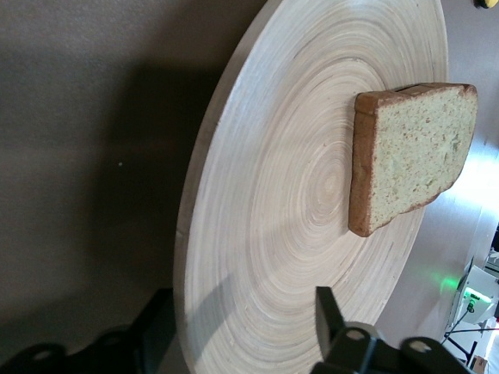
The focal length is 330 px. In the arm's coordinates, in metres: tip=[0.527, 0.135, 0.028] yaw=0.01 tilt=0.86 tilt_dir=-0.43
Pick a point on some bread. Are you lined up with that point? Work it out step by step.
Bread: at (414, 129)
Where the gripper would land if it went straight down: (233, 293)
Gap right in the picture ≈ 0.181 m
Gap up in the picture ≈ 0.048 m
Picture right, in the arm's axes = (cos(yaw), sin(yaw)) = (cos(0.01), sin(0.01)) = (1.000, 0.010)
Picture up, in the arm's axes = (-sin(yaw), cos(yaw)) = (-0.010, 1.000)
Move = gap right × picture right + gap up × picture up = 0.181 × (1.000, 0.010) + 0.048 × (-0.010, 1.000) = (0.181, 0.050) m
Goal = tip + move = (0.527, 0.135) + (0.181, 0.050) = (0.708, 0.185) m
Length of the move = √(0.181² + 0.050²) = 0.188 m
Lined up (within 0.02 m)? 0.188 ≥ 0.02, so no
